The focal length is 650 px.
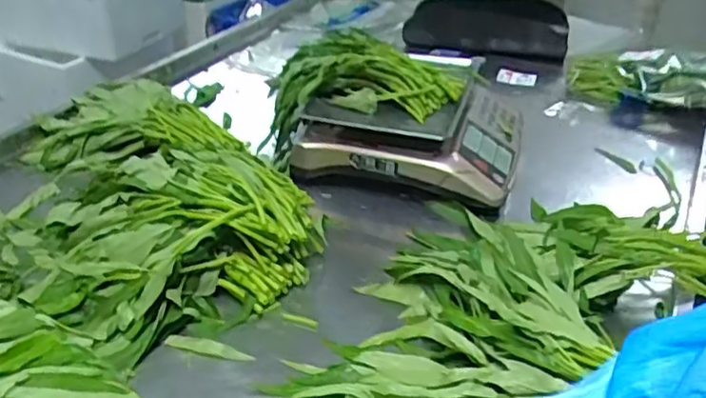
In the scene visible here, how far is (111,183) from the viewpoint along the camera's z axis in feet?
2.79

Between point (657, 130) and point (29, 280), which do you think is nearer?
point (29, 280)

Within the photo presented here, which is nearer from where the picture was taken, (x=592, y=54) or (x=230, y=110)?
(x=230, y=110)

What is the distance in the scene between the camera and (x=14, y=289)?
80.2 centimetres

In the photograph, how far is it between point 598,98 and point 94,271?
41.85 inches

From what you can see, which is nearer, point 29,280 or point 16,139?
point 29,280

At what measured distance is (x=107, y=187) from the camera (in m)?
0.85

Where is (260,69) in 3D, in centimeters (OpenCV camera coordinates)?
(-18.6, -25.9, 131.0)

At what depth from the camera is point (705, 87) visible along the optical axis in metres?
1.27

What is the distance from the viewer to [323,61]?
991 mm

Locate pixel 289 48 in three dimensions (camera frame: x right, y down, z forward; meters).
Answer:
(-0.136, -0.325, 1.407)

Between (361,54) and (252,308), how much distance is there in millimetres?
415

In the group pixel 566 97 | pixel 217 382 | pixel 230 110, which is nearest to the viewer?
pixel 217 382

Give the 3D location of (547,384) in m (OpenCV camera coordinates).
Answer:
(0.190, 0.180, 0.636)

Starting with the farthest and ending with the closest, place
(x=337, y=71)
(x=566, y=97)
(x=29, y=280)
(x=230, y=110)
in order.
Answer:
1. (x=566, y=97)
2. (x=230, y=110)
3. (x=337, y=71)
4. (x=29, y=280)

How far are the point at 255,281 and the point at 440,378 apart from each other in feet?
0.85

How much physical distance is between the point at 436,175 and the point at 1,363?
626 mm

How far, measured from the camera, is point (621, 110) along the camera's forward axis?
53.42 inches

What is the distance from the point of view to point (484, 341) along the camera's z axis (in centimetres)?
72.2

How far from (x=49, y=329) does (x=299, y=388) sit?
264 mm

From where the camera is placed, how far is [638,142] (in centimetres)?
126.8

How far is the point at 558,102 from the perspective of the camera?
4.524ft

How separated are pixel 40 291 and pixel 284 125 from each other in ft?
1.38
